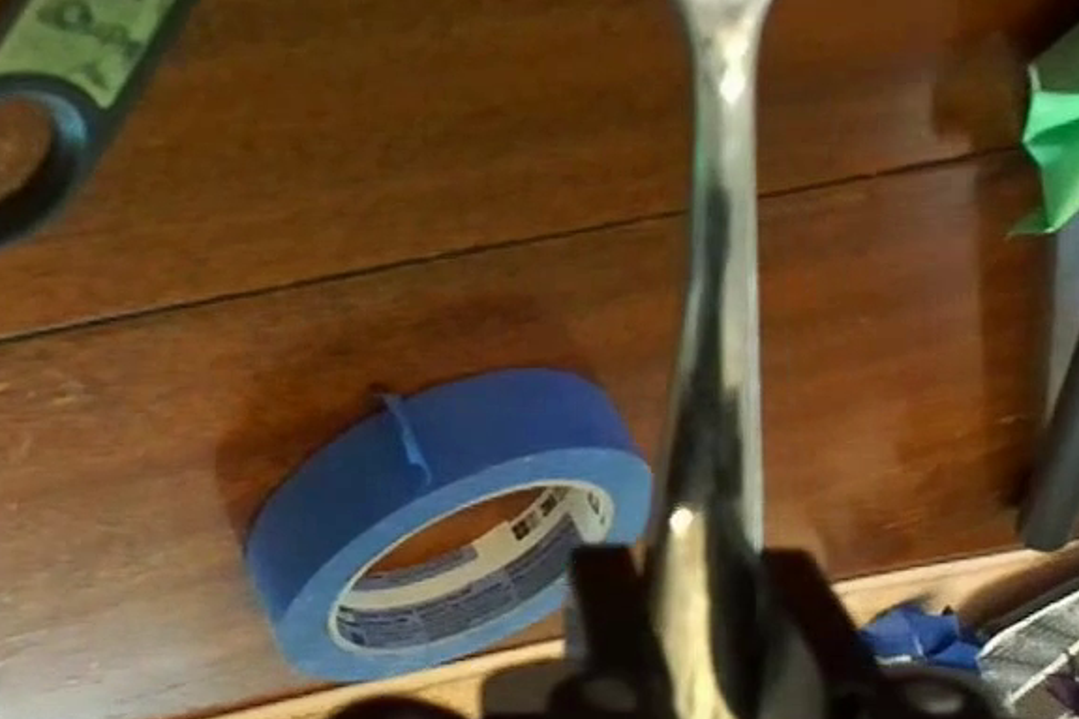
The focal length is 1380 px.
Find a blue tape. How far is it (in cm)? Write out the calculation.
Pixel: (496, 434)
Edge pixels: (266, 613), (622, 422)
Size in pixels = sqrt((622 - 266)^2 + (613 - 422)^2) = 404 px
True size: about 10.1 cm
Depth = focal length * true size / size in pixels = 1380 * 10.1 / 404 = 34.5 cm
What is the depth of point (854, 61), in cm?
29.4
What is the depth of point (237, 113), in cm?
23.2
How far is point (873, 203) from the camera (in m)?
0.345
